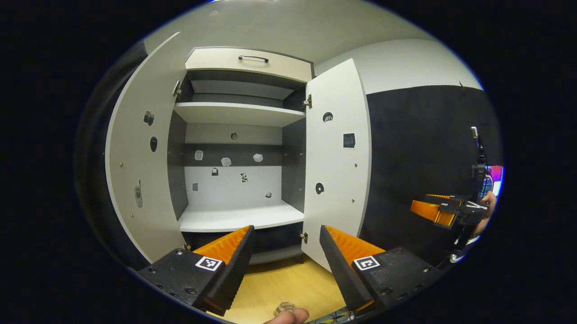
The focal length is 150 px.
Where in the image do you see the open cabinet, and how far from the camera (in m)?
(238,148), 0.647 m

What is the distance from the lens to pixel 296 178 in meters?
0.59

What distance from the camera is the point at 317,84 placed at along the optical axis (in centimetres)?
43.5

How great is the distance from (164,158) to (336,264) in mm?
433

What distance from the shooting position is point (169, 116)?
28.1cm

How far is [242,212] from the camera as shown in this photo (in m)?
0.54

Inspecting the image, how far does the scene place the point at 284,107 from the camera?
2.314 ft

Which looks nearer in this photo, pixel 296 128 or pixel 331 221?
pixel 331 221

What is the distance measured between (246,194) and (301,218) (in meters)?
0.31

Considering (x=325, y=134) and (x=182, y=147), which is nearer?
(x=325, y=134)

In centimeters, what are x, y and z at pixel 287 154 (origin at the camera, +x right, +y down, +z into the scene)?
(-0.3, -5.5, 67.5)

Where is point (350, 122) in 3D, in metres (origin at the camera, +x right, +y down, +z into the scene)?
(0.157, -0.119, 0.324)

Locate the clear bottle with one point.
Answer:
[284,308]

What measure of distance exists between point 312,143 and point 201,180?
51.6cm

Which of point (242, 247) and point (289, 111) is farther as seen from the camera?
point (289, 111)

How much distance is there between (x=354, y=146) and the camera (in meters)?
0.32

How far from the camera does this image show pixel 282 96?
0.68 m

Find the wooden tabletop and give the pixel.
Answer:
(279, 283)

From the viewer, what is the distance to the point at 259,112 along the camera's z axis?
48.2 centimetres

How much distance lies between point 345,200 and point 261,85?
1.948 feet
